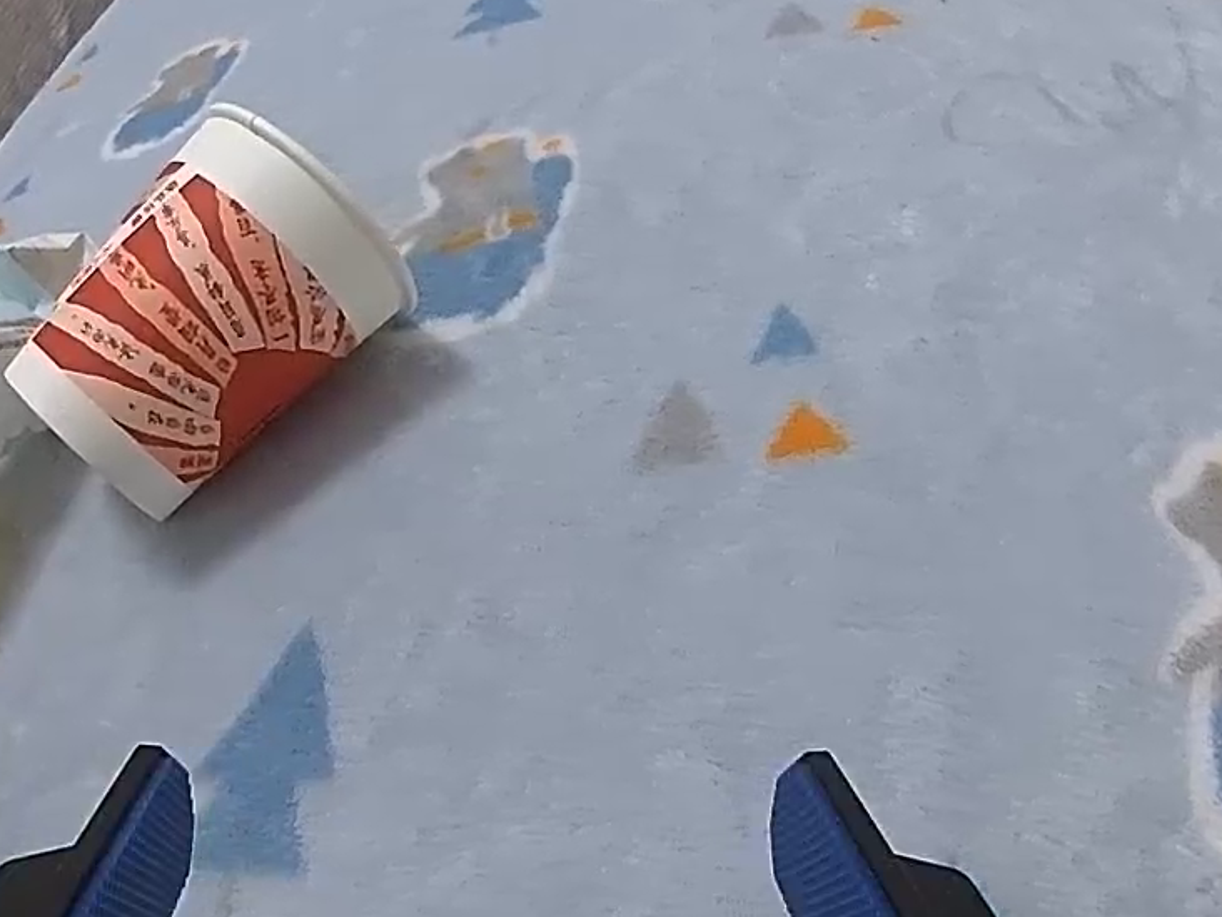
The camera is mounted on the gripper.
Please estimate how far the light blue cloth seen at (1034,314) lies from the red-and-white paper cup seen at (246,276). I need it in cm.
Around 17.2 centimetres, point to point.

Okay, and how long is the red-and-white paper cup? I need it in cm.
That's around 8.1 centimetres.

